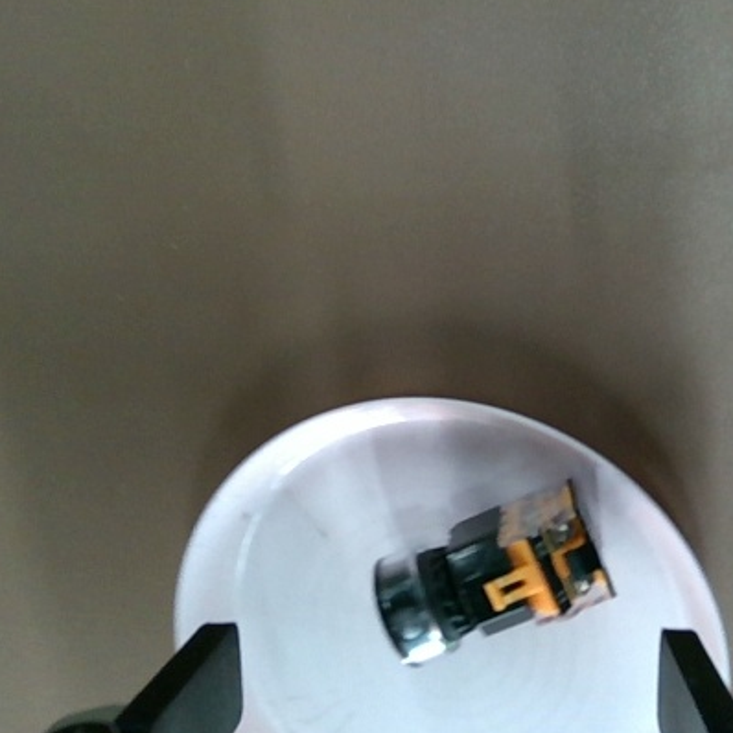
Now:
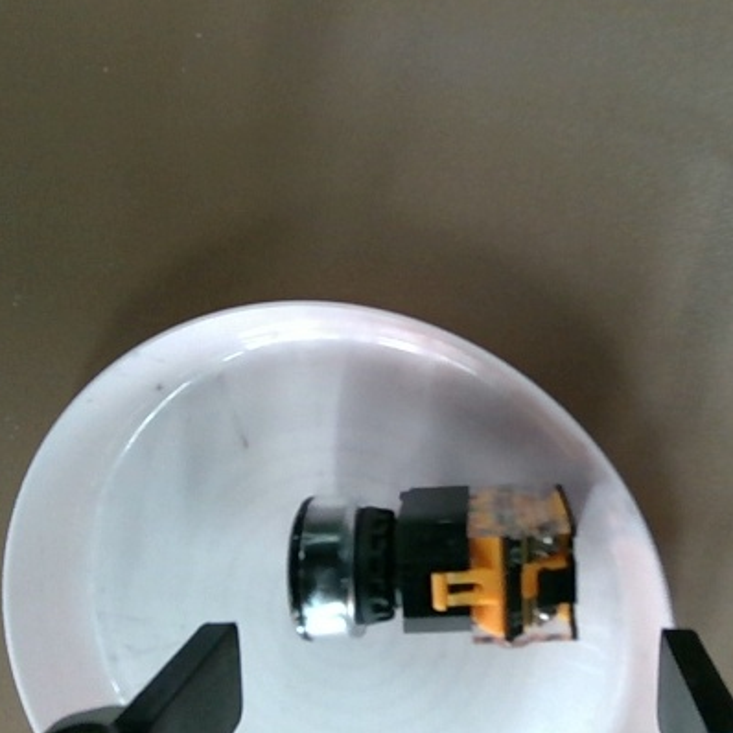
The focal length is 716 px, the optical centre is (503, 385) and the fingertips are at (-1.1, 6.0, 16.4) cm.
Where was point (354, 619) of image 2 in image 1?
[443, 639]
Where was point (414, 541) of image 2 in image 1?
[464, 564]
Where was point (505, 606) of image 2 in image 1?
[550, 589]
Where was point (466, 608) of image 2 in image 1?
[522, 601]
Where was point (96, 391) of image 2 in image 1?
[200, 536]
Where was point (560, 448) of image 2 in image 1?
[559, 451]
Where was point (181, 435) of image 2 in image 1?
[275, 545]
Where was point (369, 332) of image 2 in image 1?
[380, 417]
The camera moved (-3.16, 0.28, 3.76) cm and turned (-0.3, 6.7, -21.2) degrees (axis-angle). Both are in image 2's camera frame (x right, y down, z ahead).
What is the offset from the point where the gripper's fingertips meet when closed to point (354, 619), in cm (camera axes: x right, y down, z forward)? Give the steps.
In image 1: (443, 639)
Lens distortion: small
With the camera's turn undone = (443, 639) rotated by (0.3, -6.7, 21.2) degrees = (270, 586)
Disparity in x = 270 - 354 = -84 px
Pixels from centre = 270 - 503 = -233 px
Depth = (focal length * move right - pixels from centre * move ahead) / disparity = (716 * (-3.16) - (-233) * 3.76) / (-84) = (-2262.56 - (-876.08)) / (-84) = -1386.48 / (-84) = 16.5 cm
Right of the camera = (x - centre x) * depth / focal length = (354 - 503) * 16.5 / 716 = -3.4 cm
Down from the camera = (y - centre y) * depth / focal length = (619 - 385) * 16.5 / 716 = 5.4 cm
From the fingertips = (right, down, depth) - fingertips = (-3.4, 5.4, 16.5) - (-1.1, 6.0, 16.4) = (-2.3, -0.6, 0.1) cm
Between the fingers? maybe
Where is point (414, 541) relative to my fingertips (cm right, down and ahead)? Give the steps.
In image 1: (464, 564)
Lens distortion: small
With the camera's turn undone = (464, 564) rotated by (0.3, -6.7, 21.2) degrees = (318, 521)
Disparity in x = 318 - 414 = -96 px
Pixels from centre = 318 - 503 = -185 px
Depth = (focal length * move right - pixels from centre * move ahead) / disparity = (716 * (-3.16) - (-185) * 3.76) / (-96) = (-2262.56 - (-695.6)) / (-96) = -1566.96 / (-96) = 16.3 cm
Right of the camera = (x - centre x) * depth / focal length = (414 - 503) * 16.3 / 716 = -2.0 cm
Down from the camera = (y - centre y) * depth / focal length = (541 - 385) * 16.3 / 716 = 3.6 cm
From the fingertips = (right, down, depth) - fingertips = (-2.0, 3.6, 16.3) - (-1.1, 6.0, 16.4) = (-0.9, -2.4, -0.1) cm
Between the fingers? no
